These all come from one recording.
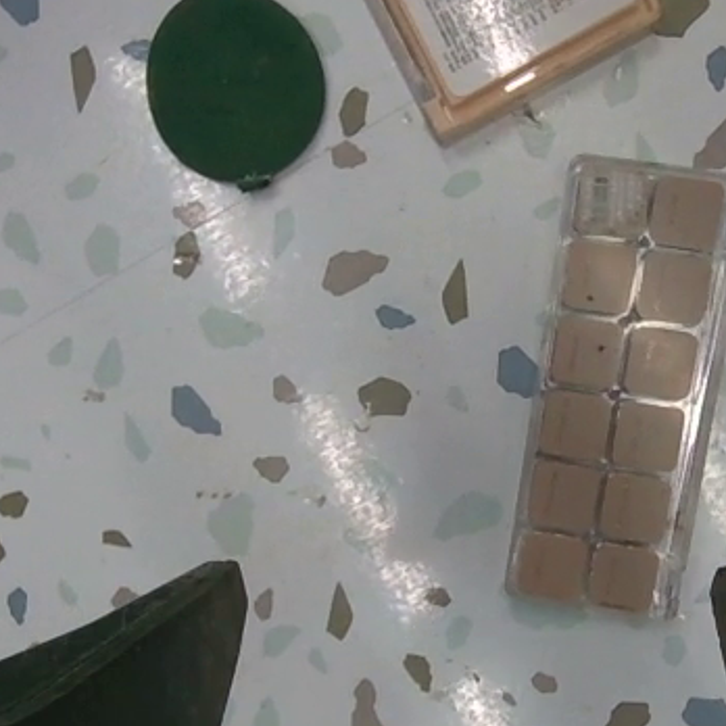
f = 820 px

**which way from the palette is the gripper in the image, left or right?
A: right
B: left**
B: left

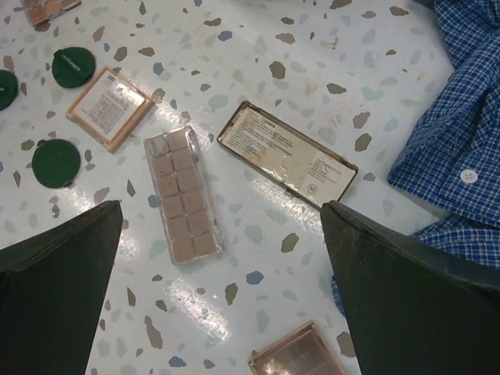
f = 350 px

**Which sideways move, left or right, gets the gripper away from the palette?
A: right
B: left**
A: right

